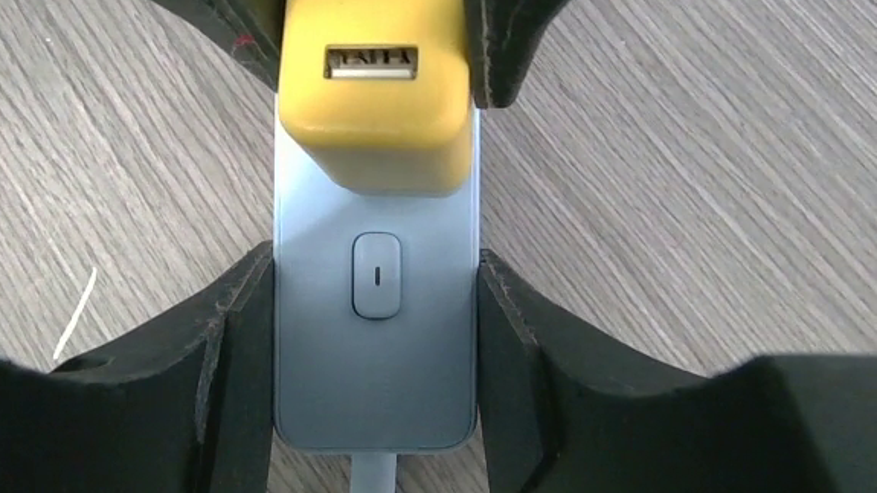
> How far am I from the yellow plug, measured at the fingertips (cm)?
7.8 centimeters.
